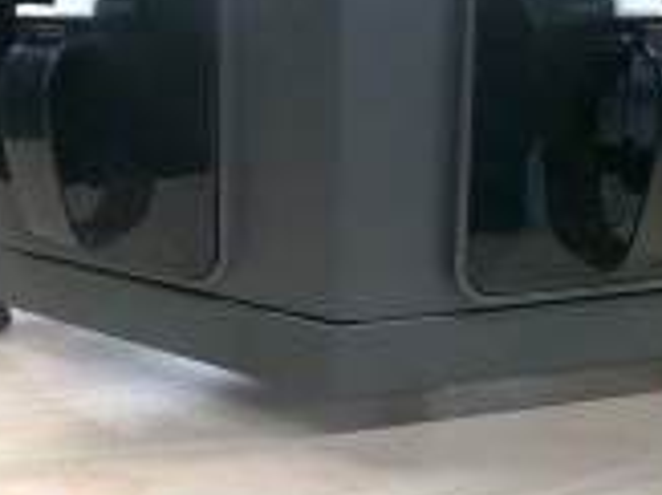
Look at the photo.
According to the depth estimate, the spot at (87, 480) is 0.198 m from the camera.
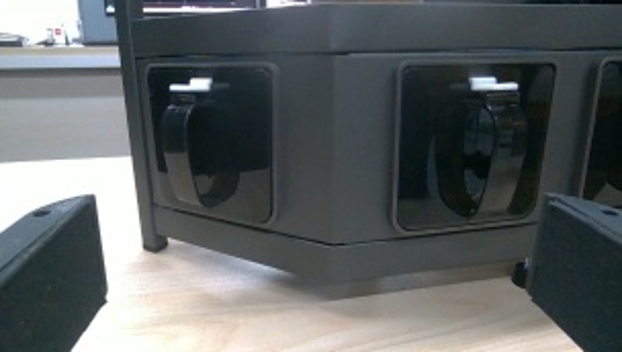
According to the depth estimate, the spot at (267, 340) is 0.187 m from the camera.
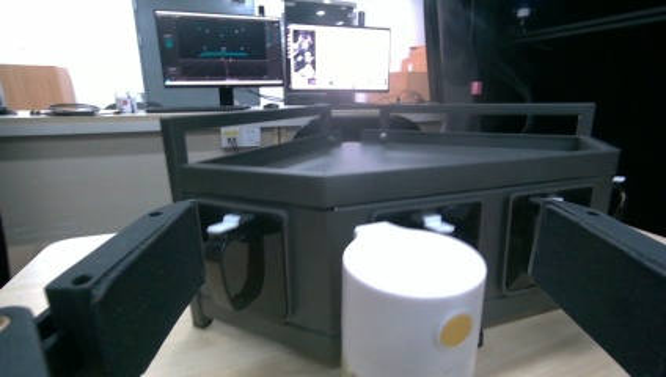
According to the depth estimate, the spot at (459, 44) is 1.498 m from the camera.
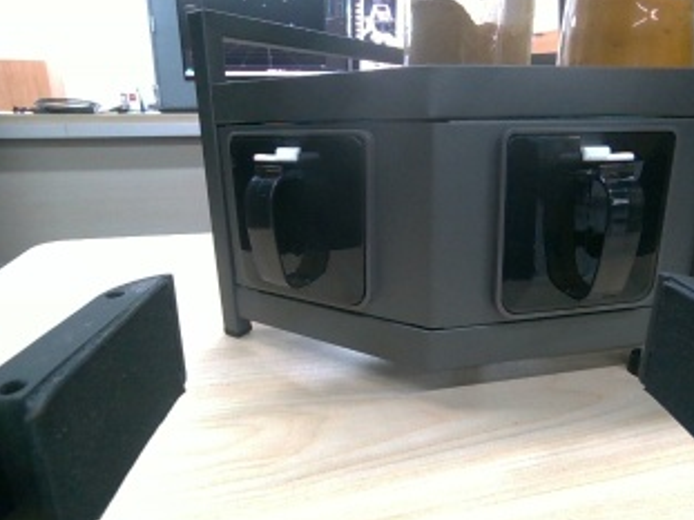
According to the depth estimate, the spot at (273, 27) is 0.266 m from the camera.
